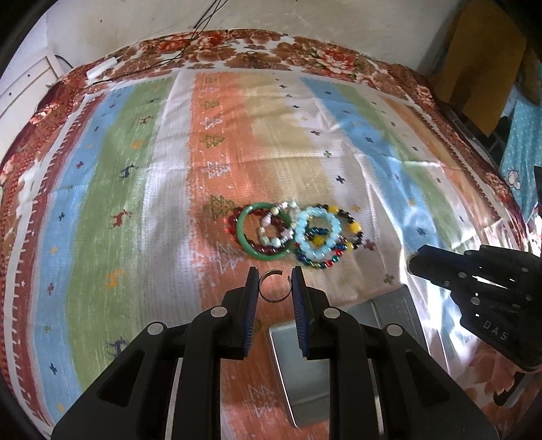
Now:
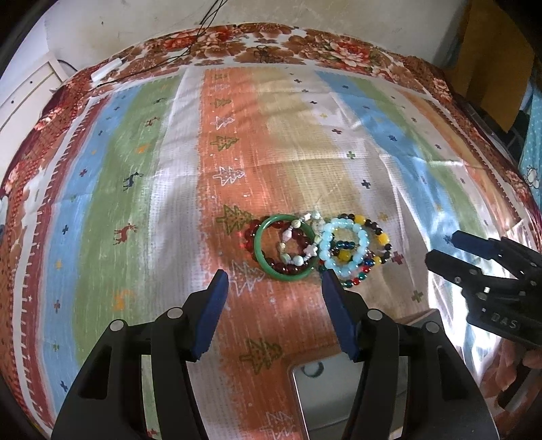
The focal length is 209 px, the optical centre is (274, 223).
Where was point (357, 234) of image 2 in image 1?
[330, 222]
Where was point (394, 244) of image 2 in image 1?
[366, 233]
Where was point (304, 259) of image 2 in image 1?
[281, 241]
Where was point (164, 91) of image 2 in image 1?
[157, 91]
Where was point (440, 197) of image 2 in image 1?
[414, 194]
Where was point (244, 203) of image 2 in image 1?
[229, 193]
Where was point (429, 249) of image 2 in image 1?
[401, 239]
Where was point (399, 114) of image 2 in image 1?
[378, 119]
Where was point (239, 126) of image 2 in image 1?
[226, 126]
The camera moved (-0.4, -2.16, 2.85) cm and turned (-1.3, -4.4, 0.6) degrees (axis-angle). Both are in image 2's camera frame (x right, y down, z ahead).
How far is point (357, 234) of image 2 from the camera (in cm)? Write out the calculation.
Same point in image 1: (330, 222)
Lens distortion: small
Without the rotation = (330, 222) rotated by (1.3, 4.4, -0.6) degrees = (348, 216)
Shift in y = 216 − 234 = -18 px
Pixels from centre = 216 − 223 = -7 px
Depth = (focal length × move down − pixels from centre × move ahead) ÷ shift = (209 × (-2.16) − (-7) × 2.85) ÷ (-18) = (-451.44 − (-19.95)) ÷ (-18) = -431.49 ÷ (-18) = 24.0 cm
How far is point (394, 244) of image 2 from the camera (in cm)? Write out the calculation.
Same point in image 1: (366, 233)
Lens distortion: too large to triangulate
Depth by eye ≈ 24.0 cm
